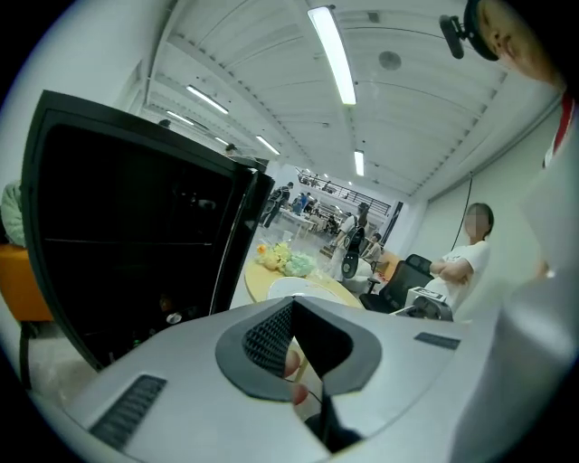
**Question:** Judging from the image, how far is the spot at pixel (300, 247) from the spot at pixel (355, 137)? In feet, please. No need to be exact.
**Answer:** approx. 10 feet

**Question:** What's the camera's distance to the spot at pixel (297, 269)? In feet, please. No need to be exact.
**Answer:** approx. 2 feet

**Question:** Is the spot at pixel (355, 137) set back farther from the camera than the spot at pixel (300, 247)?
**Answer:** no

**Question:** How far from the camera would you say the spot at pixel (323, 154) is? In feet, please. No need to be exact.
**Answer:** approx. 12 feet

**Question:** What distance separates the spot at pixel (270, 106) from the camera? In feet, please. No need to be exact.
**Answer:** approx. 8 feet

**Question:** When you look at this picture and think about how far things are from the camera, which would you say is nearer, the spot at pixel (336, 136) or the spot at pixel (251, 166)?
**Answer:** the spot at pixel (251, 166)

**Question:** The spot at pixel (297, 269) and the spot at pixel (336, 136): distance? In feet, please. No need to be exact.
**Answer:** approx. 11 feet

